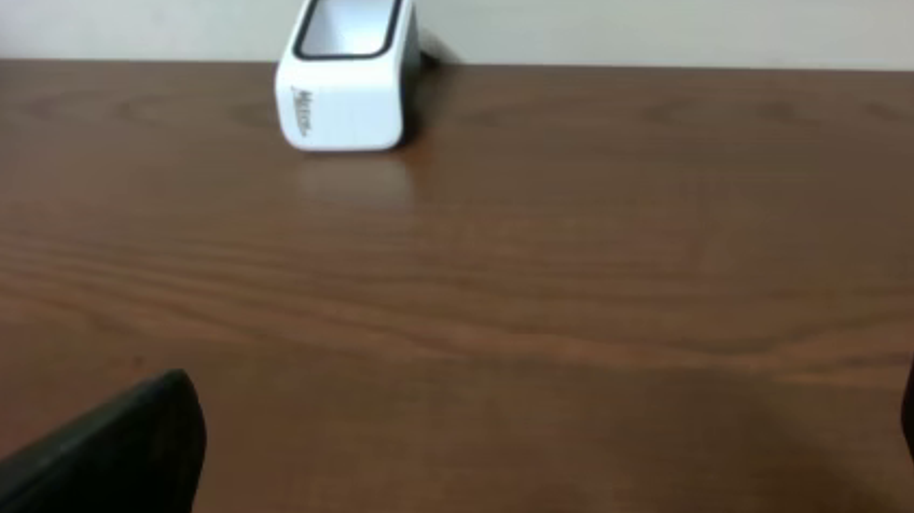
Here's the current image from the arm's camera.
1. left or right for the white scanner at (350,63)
Confirmed: left.
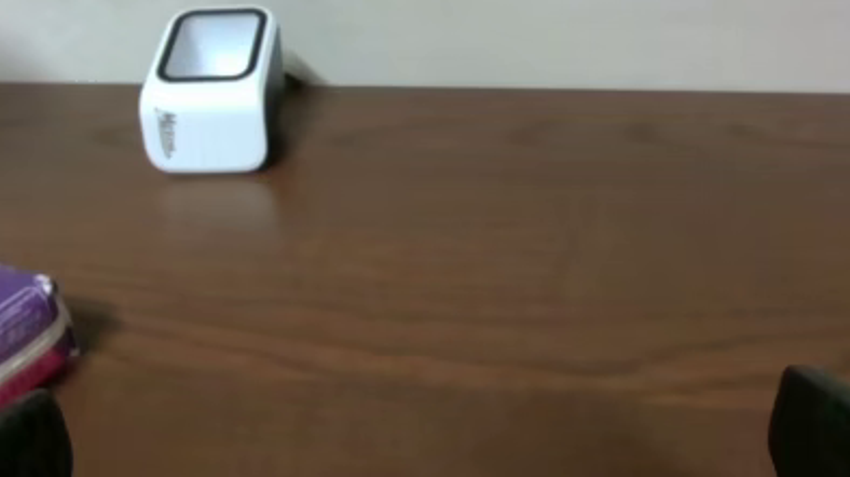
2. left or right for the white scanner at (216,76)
Confirmed: left.
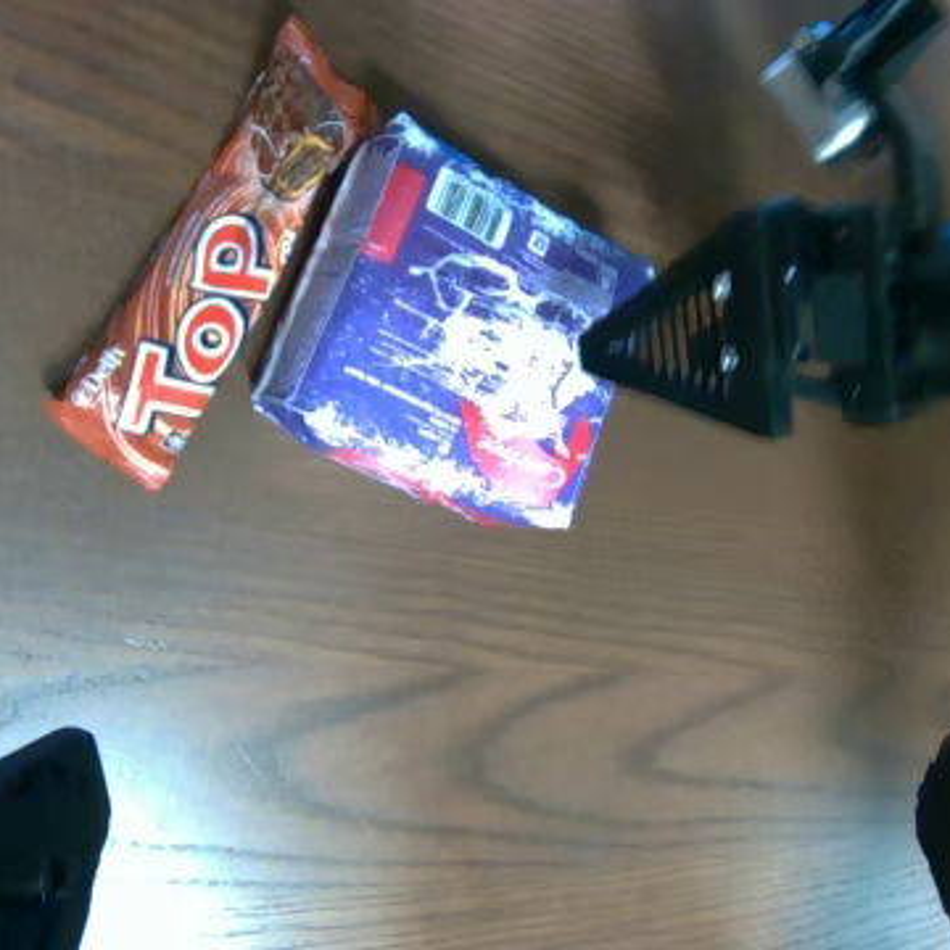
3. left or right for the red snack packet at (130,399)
Confirmed: left.
